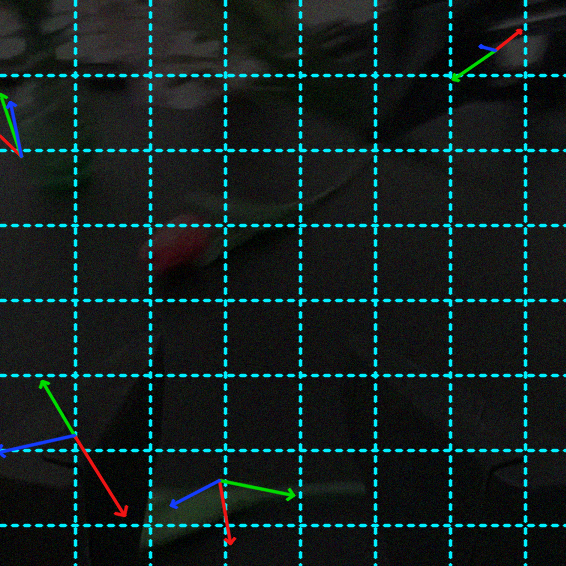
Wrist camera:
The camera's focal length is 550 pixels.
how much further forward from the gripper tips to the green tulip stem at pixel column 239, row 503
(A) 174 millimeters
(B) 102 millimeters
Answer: (B)
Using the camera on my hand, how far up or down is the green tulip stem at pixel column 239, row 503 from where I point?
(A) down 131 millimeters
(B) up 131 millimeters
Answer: (A)
